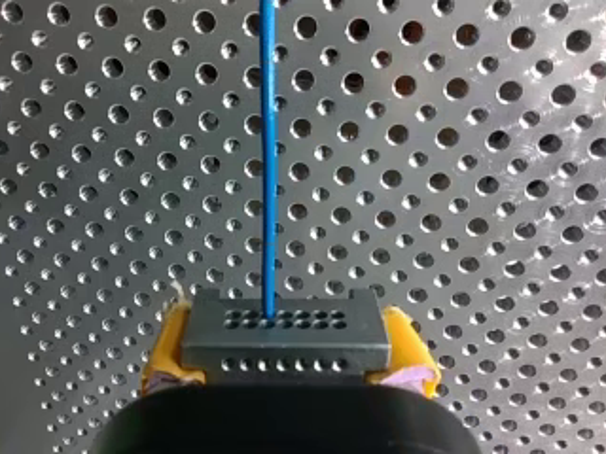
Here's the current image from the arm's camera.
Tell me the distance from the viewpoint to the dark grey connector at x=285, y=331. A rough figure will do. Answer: The dark grey connector at x=285, y=331 is at a depth of 11 cm.
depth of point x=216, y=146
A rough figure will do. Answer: Along the camera's viewing axis, point x=216, y=146 is 25 cm out.
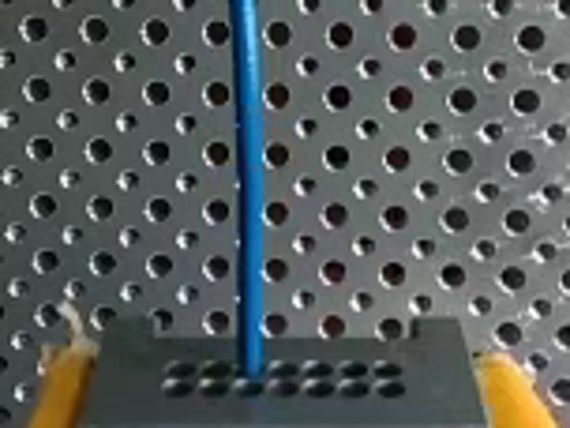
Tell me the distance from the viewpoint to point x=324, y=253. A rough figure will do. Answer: Point x=324, y=253 is at a depth of 38 cm.
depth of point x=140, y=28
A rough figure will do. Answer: Along the camera's viewing axis, point x=140, y=28 is 37 cm out.
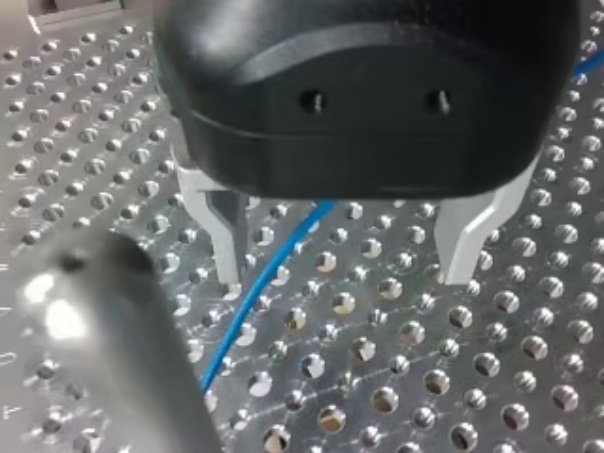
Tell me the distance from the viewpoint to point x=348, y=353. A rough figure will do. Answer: Point x=348, y=353 is at a depth of 21 cm.
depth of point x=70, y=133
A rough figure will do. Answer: Along the camera's viewing axis, point x=70, y=133 is 27 cm out.
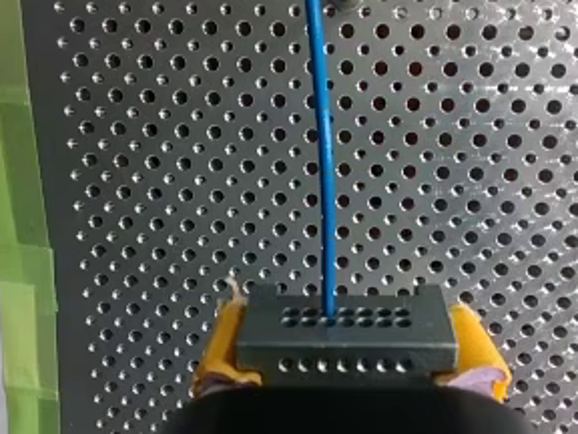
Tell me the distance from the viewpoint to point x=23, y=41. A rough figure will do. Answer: Point x=23, y=41 is at a depth of 38 cm.
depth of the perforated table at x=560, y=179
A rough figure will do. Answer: Along the camera's viewing axis, the perforated table at x=560, y=179 is 35 cm out.
